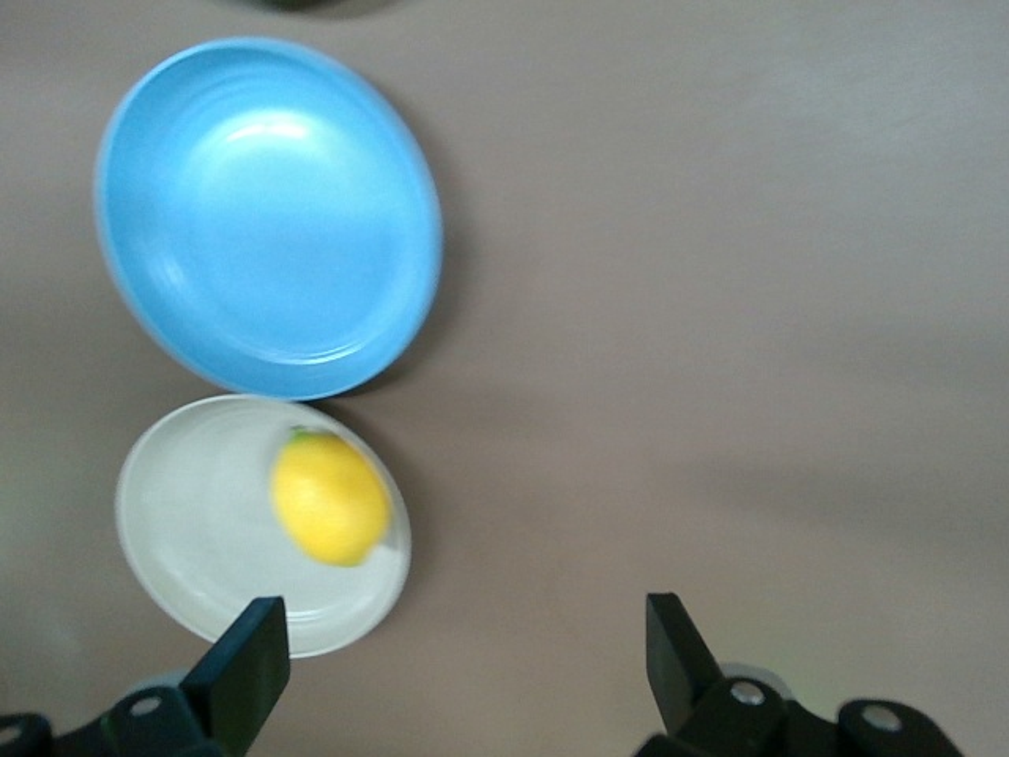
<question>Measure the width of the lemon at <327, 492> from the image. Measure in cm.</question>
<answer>8.2 cm</answer>
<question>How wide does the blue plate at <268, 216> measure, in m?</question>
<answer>0.197 m</answer>
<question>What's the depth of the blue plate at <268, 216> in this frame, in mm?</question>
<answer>357 mm</answer>
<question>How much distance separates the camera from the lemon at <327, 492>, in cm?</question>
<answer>37.3 cm</answer>
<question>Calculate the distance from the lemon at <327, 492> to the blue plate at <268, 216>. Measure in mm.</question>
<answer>168 mm</answer>
